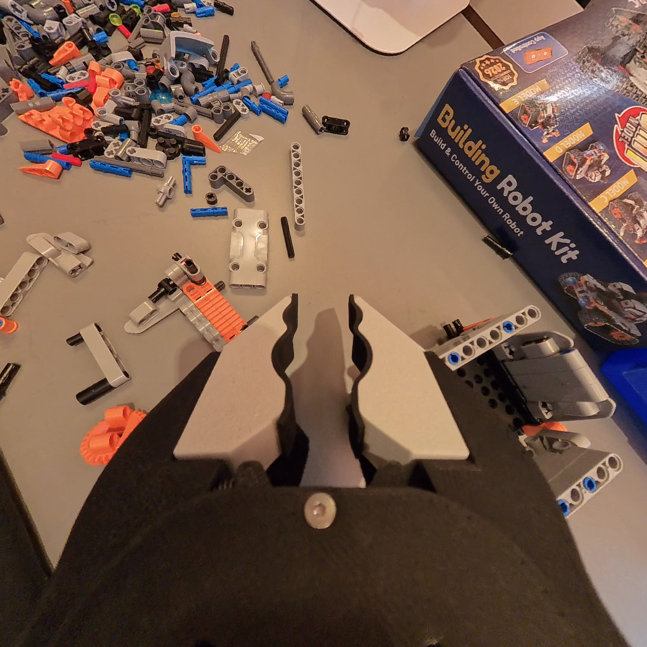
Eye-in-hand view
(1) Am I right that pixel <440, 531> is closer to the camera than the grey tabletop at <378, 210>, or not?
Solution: yes
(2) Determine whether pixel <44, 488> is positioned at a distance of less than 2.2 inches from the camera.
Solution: no
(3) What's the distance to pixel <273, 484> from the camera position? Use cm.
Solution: 15.5 centimeters
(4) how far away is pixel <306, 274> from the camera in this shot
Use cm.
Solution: 19.1 centimeters
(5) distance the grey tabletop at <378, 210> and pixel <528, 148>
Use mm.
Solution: 99 millimeters
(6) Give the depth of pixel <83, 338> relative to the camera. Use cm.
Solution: 15.4 centimeters
